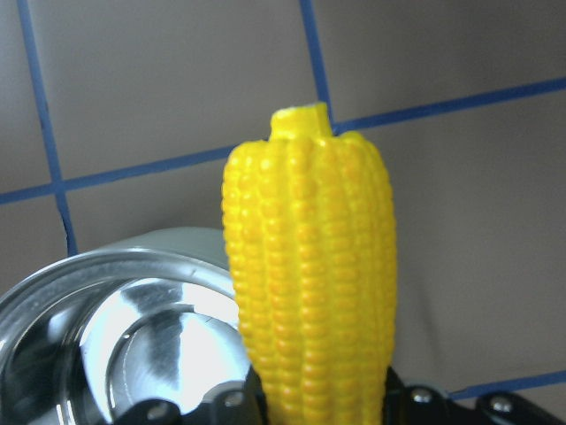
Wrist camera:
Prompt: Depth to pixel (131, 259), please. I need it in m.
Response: 0.228 metres or so.

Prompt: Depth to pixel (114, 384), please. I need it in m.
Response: 0.309 metres or so.

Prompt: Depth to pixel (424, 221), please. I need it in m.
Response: 0.341 metres or so.

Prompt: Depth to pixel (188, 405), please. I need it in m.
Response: 0.307 metres or so.

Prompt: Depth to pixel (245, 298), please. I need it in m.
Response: 0.121 metres or so.

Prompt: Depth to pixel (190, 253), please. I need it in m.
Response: 0.230 metres or so.

